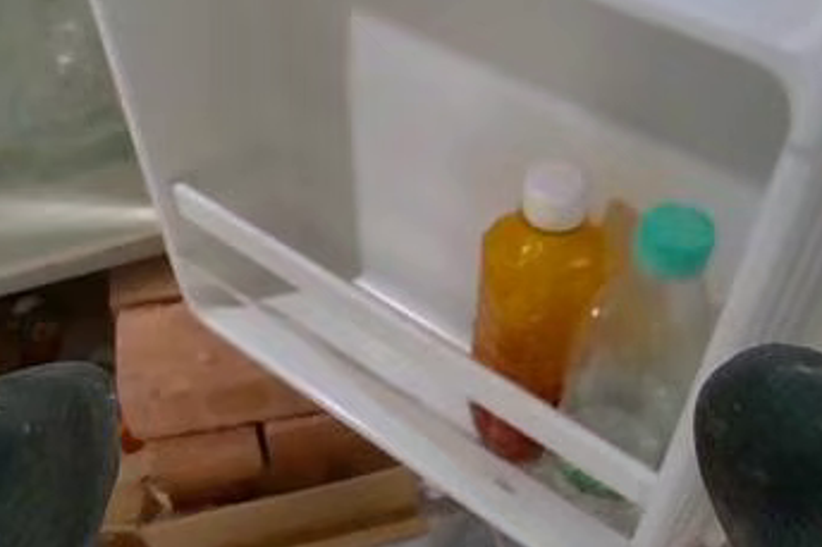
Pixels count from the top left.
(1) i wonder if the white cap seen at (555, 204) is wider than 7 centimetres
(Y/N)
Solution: N
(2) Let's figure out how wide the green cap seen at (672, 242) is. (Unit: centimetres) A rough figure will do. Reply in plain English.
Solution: To grasp the green cap seen at (672, 242), the gripper must open about 3 centimetres.
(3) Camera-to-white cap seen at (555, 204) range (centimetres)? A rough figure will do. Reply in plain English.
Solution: In camera coordinates, the white cap seen at (555, 204) has a depth of 43 centimetres.
